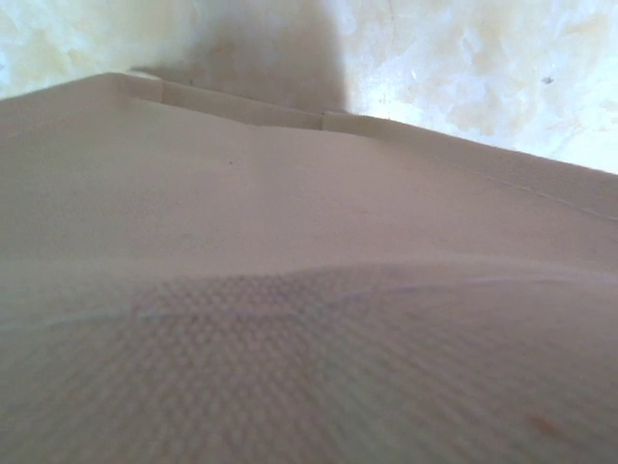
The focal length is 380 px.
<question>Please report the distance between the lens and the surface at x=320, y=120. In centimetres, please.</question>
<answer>roughly 23.5 centimetres</answer>
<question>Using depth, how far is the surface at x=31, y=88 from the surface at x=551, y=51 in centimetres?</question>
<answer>roughly 31.2 centimetres</answer>
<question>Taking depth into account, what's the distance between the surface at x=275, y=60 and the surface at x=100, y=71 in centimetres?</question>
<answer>roughly 10.3 centimetres</answer>
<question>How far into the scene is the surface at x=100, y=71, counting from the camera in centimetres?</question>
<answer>roughly 22.0 centimetres</answer>
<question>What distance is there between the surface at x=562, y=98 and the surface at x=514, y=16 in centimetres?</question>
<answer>roughly 6.1 centimetres</answer>
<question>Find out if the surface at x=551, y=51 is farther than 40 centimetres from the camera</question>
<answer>no</answer>
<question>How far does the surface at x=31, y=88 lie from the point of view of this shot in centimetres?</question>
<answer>roughly 22.1 centimetres</answer>
